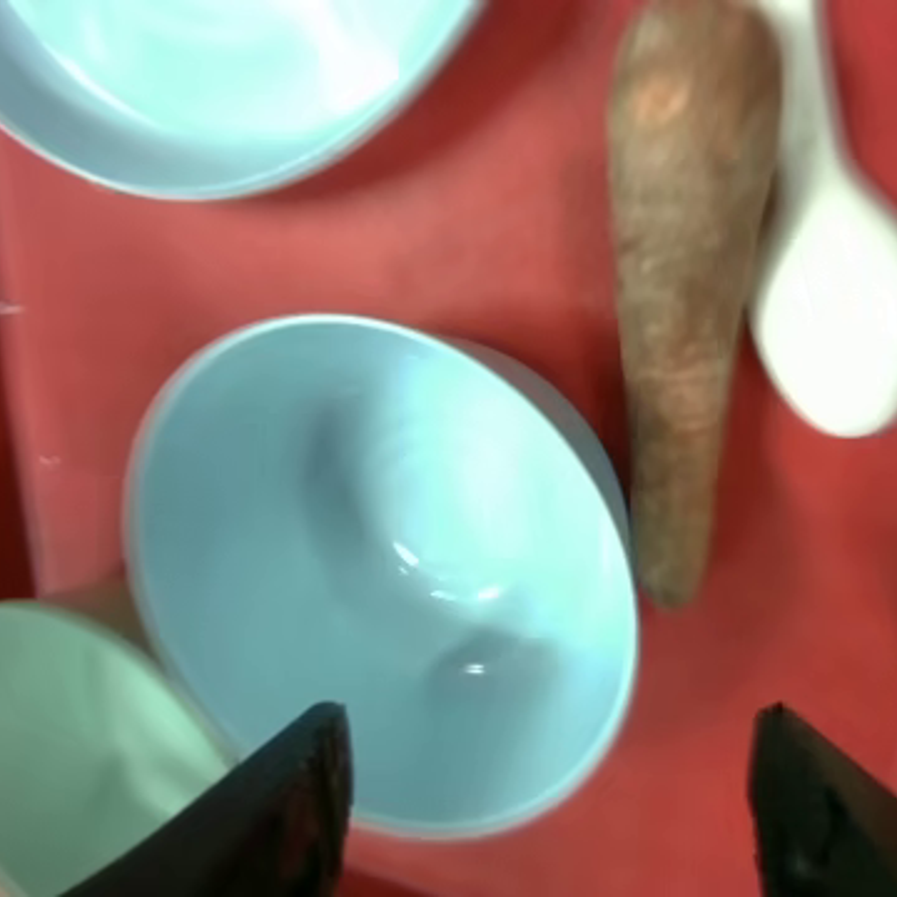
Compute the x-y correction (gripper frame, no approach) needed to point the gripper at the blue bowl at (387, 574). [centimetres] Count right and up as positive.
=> [-4.5, -5.1]
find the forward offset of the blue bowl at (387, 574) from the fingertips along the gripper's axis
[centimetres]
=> 11.2
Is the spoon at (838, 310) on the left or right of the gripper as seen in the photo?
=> right
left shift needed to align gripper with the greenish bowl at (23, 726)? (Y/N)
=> Y
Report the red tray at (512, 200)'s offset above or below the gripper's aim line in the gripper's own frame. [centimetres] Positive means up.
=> 4.6
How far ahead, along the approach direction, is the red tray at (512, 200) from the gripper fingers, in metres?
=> 0.118
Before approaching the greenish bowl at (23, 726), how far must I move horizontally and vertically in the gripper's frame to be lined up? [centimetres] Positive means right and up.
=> [-15.7, -10.3]
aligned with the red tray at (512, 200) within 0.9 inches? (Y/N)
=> N
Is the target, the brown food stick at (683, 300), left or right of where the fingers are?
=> right
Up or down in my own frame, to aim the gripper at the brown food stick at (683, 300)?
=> up
